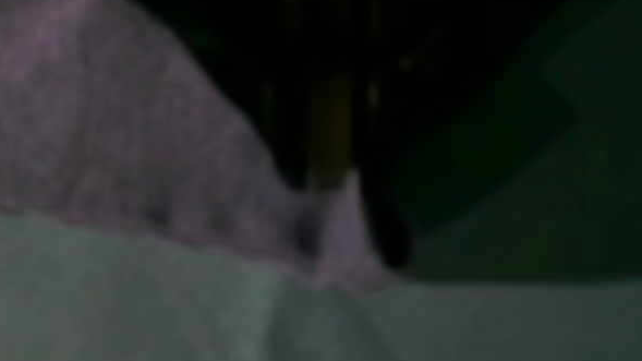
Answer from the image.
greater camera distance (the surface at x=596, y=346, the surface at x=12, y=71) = the surface at x=12, y=71
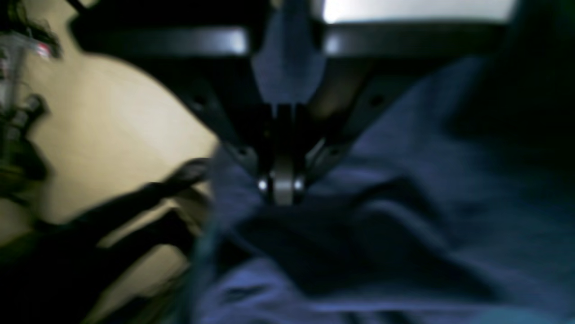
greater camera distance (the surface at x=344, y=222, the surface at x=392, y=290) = the surface at x=344, y=222
